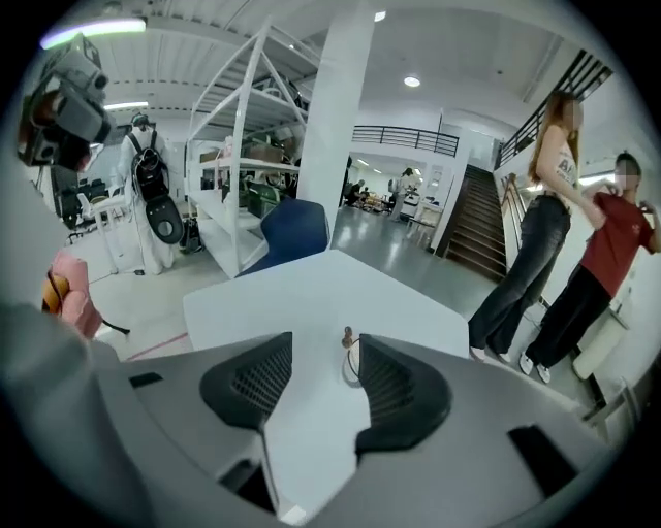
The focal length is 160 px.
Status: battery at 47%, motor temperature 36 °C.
Compute the depth of the spot at pixel (353, 364) in camera coordinates. (in feet) Return JSON.
Answer:
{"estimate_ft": 0.7}
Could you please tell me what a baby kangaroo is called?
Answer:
A joey
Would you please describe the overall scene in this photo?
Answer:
This is a wide-angle view of a bright indoor workspace with a white table in front of the gripper and a white metal rack behind it. Two people stand on the right near a dark staircase, and more of the work area can be seen in the background. A black backpack-like item hangs on the left, with a pink item lower down.
Would you say pixel (437, 266) lies more than 11 feet from where the camera is? Return JSON.
Answer:
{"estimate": false}
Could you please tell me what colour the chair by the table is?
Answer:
The chair by the table is dark blue.
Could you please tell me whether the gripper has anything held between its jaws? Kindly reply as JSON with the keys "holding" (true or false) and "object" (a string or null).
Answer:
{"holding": false, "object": null}
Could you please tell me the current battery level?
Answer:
47%
